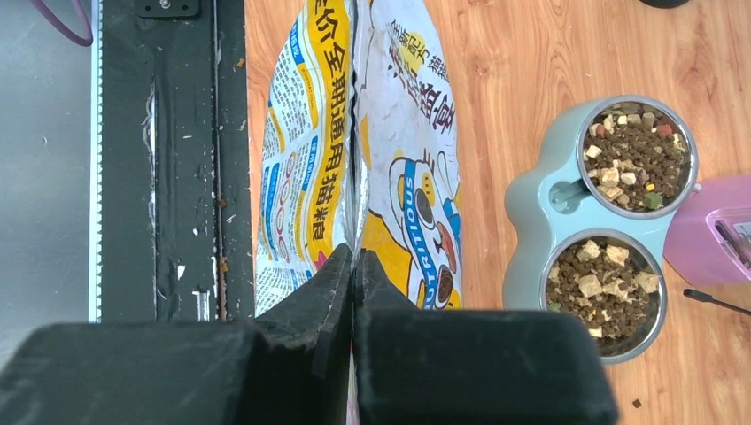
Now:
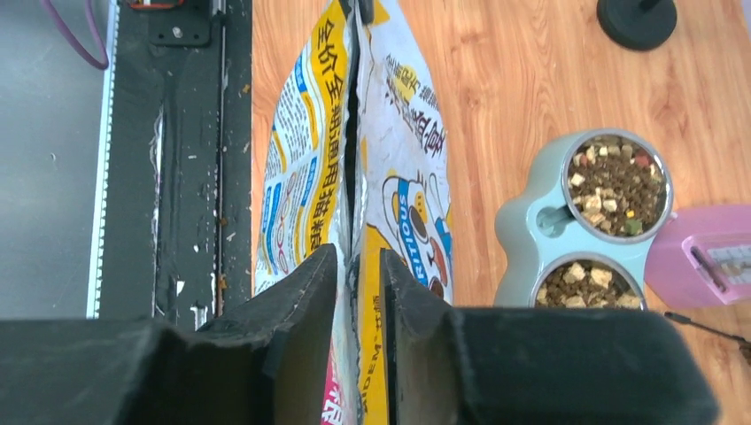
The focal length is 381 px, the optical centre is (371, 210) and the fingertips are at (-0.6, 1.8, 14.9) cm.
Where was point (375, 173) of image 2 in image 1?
[381, 155]
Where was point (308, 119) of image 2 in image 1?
[306, 94]
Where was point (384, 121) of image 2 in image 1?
[388, 97]
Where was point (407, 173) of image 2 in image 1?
[414, 152]
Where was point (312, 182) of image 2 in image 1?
[313, 165]
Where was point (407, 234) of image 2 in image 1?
[412, 221]
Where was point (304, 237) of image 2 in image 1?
[305, 225]
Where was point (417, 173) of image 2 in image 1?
[424, 152]
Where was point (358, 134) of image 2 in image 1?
[356, 113]
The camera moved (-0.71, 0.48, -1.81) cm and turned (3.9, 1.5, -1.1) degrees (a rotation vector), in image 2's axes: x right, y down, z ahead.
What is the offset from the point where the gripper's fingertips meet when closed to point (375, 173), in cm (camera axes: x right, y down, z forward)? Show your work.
In image 1: (381, 155)
Lens distortion: small
Without the rotation = (381, 155) rotated by (-3.9, -1.5, 1.1) degrees = (372, 181)
Shift in y = 181 - 173 = 8 px, too small to triangulate
Depth by eye: about 20.1 cm
Right of the camera = (x - centre x) * depth / focal length = (375 - 371) * 20.1 / 381 = 0.2 cm
Down from the camera = (y - centre y) * depth / focal length = (173 - 210) * 20.1 / 381 = -2.0 cm
Offset = (right, down, depth) - fingertips = (0.2, -2.0, 20.1) - (-0.6, 1.8, 14.9) = (0.8, -3.8, 5.2) cm
If I closed now, would that point be between the fingertips? no
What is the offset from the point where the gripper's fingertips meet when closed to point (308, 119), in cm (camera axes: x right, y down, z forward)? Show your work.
In image 1: (306, 94)
Lens distortion: small
Without the rotation = (306, 94) rotated by (-3.9, -1.5, 1.1) degrees = (299, 120)
Shift in x = 299 - 308 = -9 px, too small to triangulate
Depth by eye: about 24.8 cm
Right of the camera = (x - centre x) * depth / focal length = (308 - 371) * 24.8 / 381 = -4.1 cm
Down from the camera = (y - centre y) * depth / focal length = (119 - 210) * 24.8 / 381 = -5.9 cm
Offset = (right, down, depth) - fingertips = (-4.1, -5.9, 24.8) - (-0.6, 1.8, 14.9) = (-3.5, -7.7, 9.9) cm
If I closed now, would that point be between the fingertips? no
